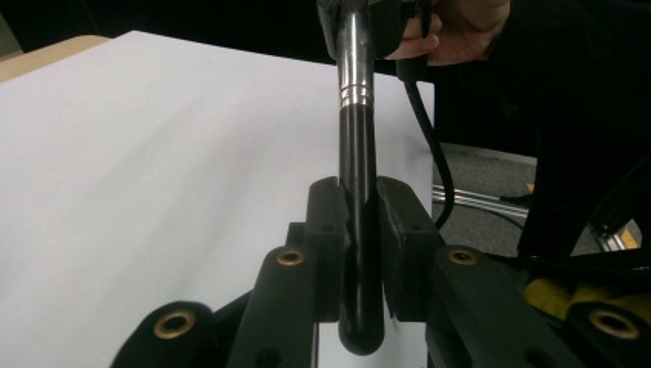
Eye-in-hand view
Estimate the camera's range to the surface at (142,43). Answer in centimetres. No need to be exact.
Depth: 51 cm.
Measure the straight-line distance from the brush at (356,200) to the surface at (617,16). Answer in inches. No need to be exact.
About 12 in, straight-line.
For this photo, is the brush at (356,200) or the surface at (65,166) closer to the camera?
The brush at (356,200), by the look of it.
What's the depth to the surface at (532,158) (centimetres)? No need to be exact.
142 cm from the camera.
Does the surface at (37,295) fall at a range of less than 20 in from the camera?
Yep.
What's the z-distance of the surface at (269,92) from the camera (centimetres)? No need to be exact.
Around 43 cm.
